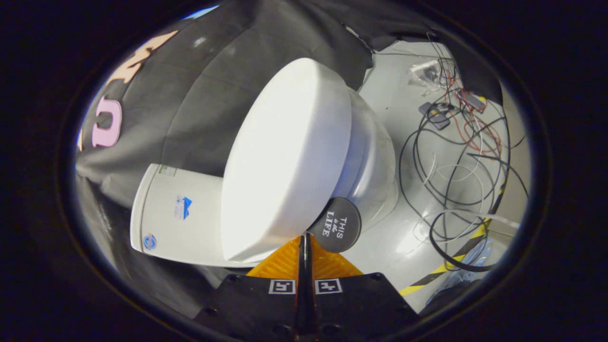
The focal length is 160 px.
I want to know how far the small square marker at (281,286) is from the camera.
5.7 cm.
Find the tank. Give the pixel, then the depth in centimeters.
(178,213), 30.2 cm
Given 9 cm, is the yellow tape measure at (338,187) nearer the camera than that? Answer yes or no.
I can't see the yellow tape measure here.
